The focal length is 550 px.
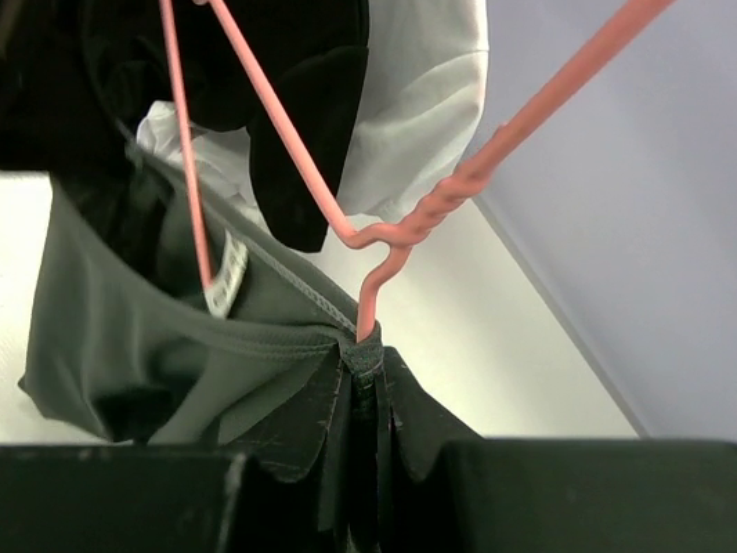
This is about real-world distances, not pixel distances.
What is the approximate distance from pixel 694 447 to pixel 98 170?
26.9 centimetres

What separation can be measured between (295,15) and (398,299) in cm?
31.9

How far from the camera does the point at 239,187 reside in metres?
0.504

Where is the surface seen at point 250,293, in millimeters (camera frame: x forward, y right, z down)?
(176, -38, 6)

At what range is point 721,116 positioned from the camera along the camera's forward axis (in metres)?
0.500

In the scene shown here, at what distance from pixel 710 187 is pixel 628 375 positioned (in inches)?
11.02

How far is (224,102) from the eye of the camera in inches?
17.83

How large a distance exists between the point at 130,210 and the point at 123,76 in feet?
0.852

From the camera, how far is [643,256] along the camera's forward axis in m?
0.617

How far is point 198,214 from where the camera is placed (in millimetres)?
194

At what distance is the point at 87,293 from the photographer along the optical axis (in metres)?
0.268

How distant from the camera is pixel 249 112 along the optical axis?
0.423 meters

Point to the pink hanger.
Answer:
(430,213)

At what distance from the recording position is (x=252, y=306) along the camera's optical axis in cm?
17.5

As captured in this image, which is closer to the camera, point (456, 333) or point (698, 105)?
point (698, 105)

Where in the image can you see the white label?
(226,278)

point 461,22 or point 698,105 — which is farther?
point 698,105

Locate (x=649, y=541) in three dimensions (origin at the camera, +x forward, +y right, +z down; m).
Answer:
(0.030, 0.015, 0.014)

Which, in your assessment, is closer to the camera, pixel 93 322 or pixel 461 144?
pixel 93 322
